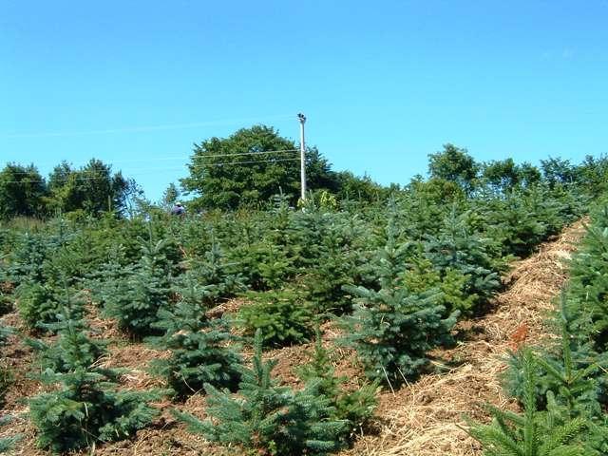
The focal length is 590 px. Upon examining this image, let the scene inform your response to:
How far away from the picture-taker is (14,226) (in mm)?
15258

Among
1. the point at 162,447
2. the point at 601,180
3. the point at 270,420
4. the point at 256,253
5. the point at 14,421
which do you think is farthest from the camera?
the point at 601,180

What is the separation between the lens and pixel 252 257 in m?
7.78

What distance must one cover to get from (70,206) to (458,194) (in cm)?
3570

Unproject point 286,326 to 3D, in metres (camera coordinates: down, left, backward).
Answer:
(1.03, 0.18, -6.20)

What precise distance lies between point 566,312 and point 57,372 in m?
3.91

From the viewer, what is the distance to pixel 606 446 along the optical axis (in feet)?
9.80

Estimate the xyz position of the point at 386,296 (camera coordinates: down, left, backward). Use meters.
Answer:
(0.58, -0.69, -4.96)

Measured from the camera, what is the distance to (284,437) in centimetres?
399

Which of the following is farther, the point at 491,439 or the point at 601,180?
the point at 601,180

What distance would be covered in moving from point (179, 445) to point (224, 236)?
5298 millimetres

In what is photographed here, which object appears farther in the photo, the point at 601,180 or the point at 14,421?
the point at 601,180

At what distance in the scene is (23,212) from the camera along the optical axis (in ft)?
141

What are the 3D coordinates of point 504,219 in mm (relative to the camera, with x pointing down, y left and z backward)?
(-110, -2725, -8023)

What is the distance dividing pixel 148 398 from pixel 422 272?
118 inches

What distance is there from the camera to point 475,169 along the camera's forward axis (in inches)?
1681

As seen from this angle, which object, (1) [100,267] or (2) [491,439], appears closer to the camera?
(2) [491,439]

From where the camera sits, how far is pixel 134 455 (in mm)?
4668

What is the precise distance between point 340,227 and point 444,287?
6.81 ft

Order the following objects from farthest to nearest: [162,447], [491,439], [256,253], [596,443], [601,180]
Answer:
[601,180]
[256,253]
[162,447]
[596,443]
[491,439]

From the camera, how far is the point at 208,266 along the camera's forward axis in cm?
775

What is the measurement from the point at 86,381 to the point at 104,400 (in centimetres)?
25

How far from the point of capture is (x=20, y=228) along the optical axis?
13992 millimetres
